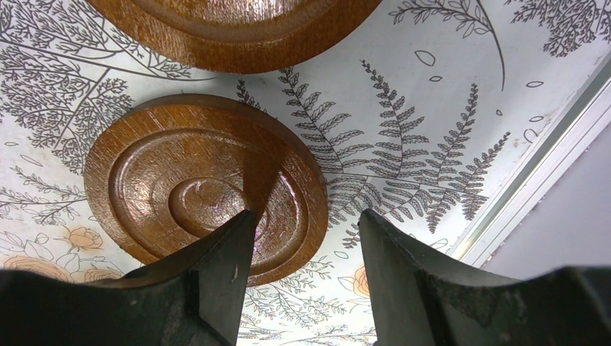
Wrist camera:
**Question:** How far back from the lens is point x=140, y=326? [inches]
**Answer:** 2 inches

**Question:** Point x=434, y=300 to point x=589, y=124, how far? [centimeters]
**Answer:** 14 centimeters

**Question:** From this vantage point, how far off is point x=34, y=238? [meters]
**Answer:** 0.17 meters

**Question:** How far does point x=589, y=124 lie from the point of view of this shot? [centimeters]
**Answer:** 14 centimeters

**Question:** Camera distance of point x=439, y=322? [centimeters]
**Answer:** 6 centimeters

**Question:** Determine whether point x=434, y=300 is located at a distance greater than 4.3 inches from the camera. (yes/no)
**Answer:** no

